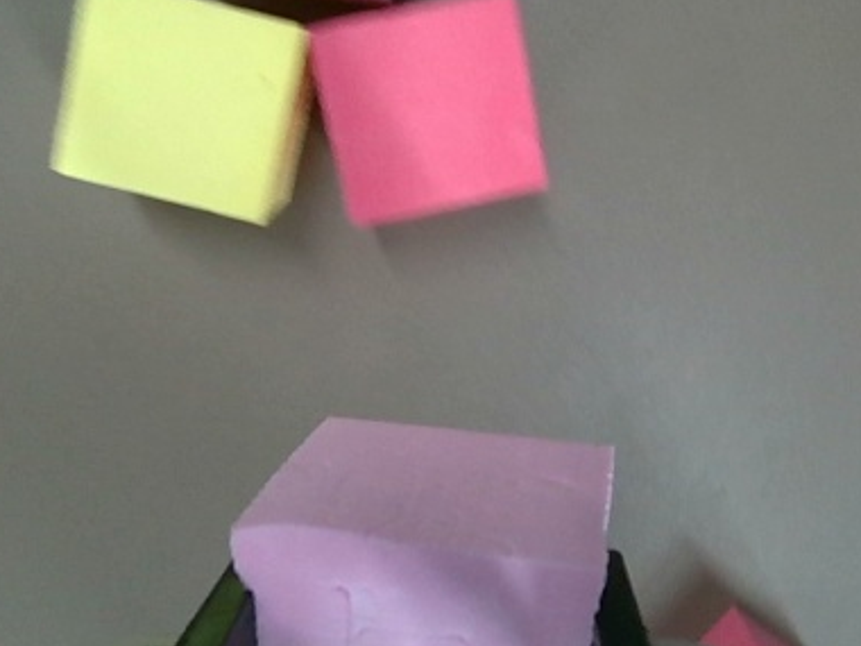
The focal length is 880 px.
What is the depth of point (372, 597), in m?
0.136
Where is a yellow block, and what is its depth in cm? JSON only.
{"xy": [186, 96], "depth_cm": 25.5}
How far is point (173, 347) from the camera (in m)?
0.334
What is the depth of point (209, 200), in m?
0.262
